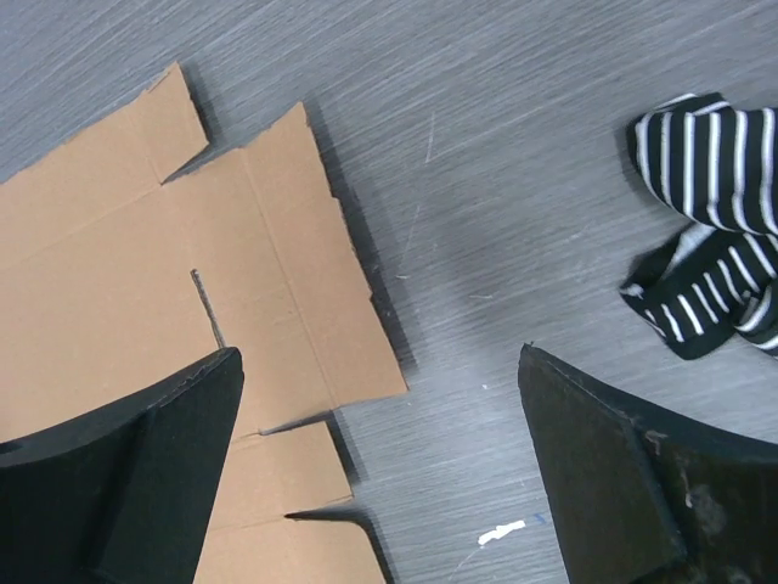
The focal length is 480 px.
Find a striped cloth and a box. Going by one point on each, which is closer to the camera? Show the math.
Striped cloth: at (700, 152), depth: about 21.1 cm
Box: at (136, 273), depth: about 33.6 cm
Depths: 21.1 < 33.6
Answer: striped cloth
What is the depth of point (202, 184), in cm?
31.4
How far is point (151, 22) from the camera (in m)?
0.31
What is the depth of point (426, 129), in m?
0.27
